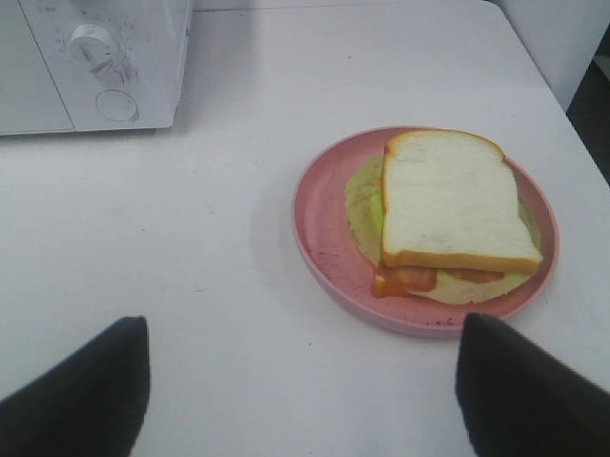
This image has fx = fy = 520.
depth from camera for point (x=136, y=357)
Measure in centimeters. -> Approximately 11.0 cm
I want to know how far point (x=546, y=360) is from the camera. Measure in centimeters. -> Approximately 9.6 cm
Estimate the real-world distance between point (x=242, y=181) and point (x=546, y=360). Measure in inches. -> Approximately 16.2 in
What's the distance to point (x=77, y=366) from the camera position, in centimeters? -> Approximately 9.2 cm
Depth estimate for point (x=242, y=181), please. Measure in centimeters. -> Approximately 48.9 cm
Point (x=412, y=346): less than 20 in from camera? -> Yes
